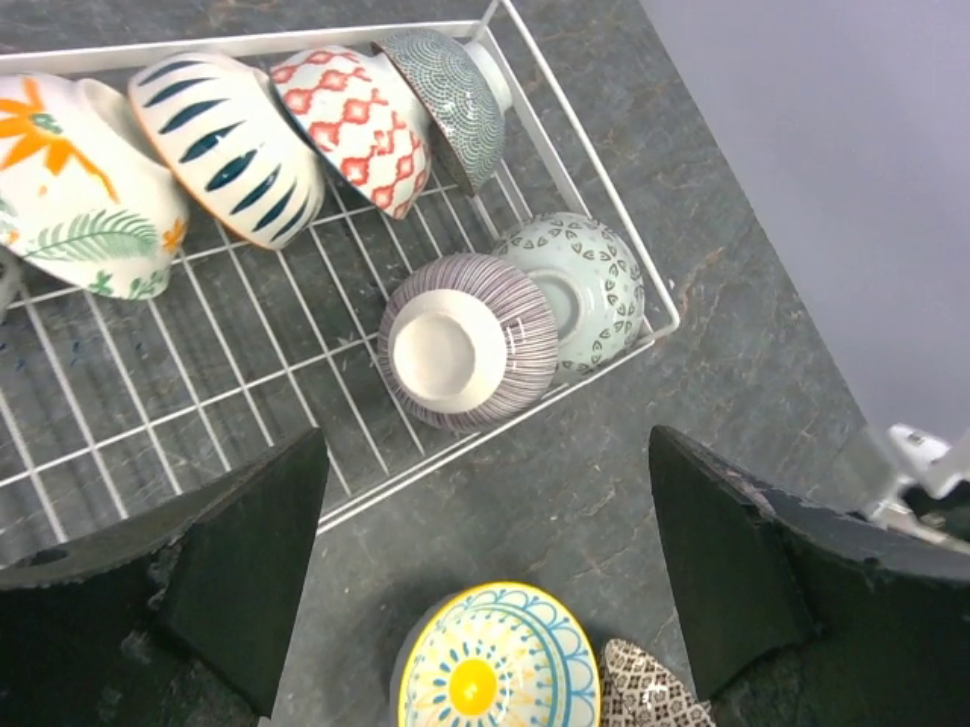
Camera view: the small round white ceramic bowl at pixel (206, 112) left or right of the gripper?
left

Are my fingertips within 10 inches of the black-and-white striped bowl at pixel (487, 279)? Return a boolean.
true

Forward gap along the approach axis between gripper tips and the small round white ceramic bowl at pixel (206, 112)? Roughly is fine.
19 centimetres

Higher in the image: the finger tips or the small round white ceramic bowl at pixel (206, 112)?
the small round white ceramic bowl at pixel (206, 112)

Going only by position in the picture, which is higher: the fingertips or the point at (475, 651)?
the fingertips

